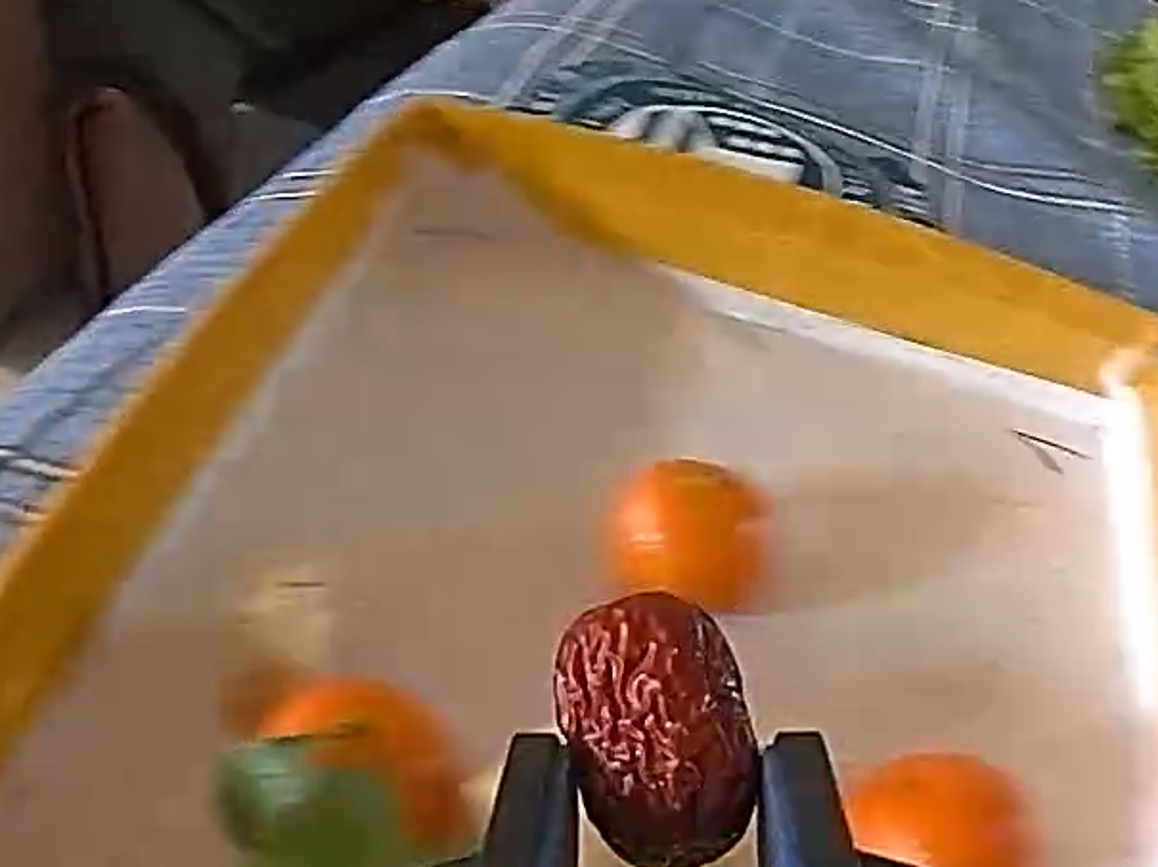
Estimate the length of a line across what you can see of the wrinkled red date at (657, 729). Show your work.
Physical span ≈ 3.0 cm
Edges: (615, 600), (702, 863)
Apparent span = √((702 − 615)² + (863 − 600)²) = 277 px
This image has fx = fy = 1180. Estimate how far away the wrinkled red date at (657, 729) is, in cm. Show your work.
Distance from the camera = focal length × physical span / apparent span = 1180 × 3.0 / 277 = 12.8 cm
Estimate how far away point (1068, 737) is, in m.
0.25
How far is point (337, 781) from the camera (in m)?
0.17
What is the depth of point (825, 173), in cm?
41.0
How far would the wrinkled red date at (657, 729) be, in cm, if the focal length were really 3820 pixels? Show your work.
Distance from the camera = focal length × physical span / apparent span = 3820 × 3.0 / 277 = 41.4 cm
